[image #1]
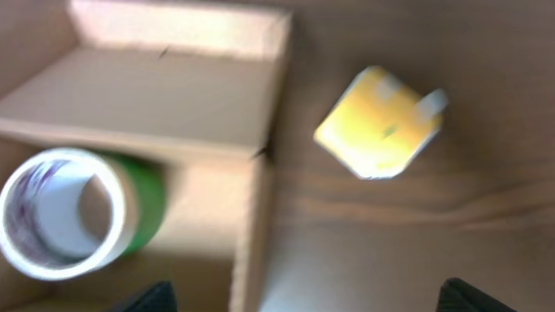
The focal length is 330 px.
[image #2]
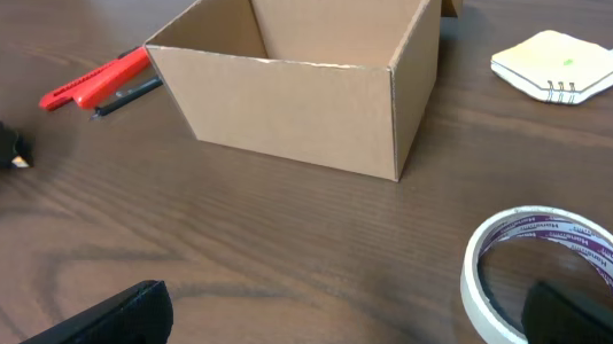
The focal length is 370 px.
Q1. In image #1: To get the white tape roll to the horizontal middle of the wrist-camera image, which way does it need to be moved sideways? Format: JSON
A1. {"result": "right"}

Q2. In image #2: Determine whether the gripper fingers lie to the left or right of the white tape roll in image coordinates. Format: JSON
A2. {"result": "left"}

